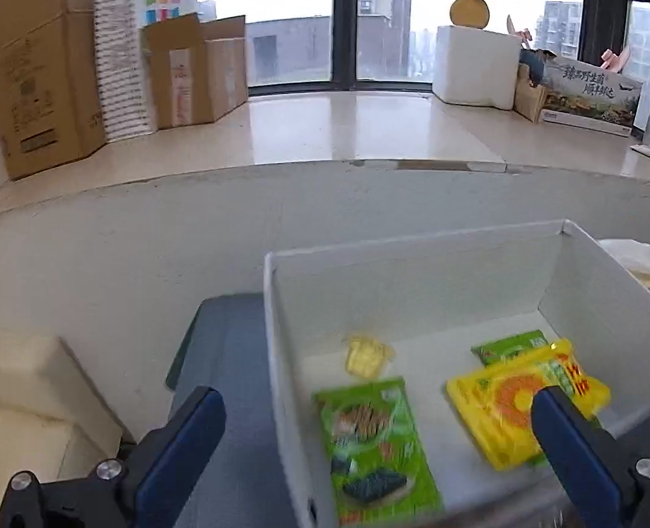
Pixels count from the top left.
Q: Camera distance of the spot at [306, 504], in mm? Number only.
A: 129
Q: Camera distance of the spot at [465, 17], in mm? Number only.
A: 641
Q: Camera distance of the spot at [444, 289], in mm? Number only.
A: 321
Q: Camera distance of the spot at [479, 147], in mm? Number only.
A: 461
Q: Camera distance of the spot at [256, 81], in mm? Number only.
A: 877
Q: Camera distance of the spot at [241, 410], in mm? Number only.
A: 301
